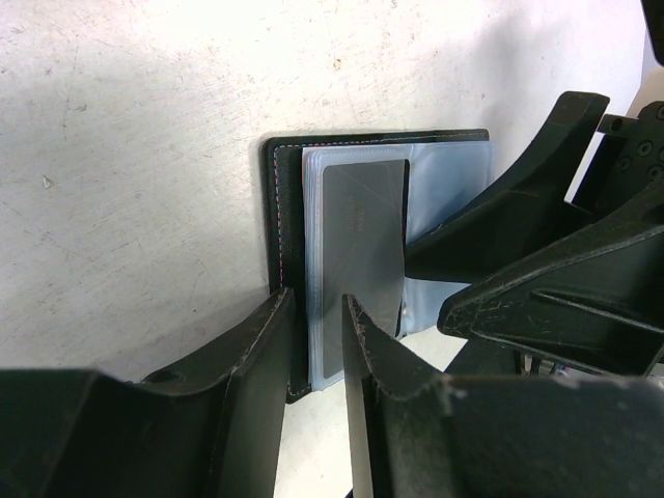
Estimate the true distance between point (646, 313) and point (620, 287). 1.4cm.
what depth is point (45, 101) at 9.5cm.
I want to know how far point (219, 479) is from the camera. 6.5cm.
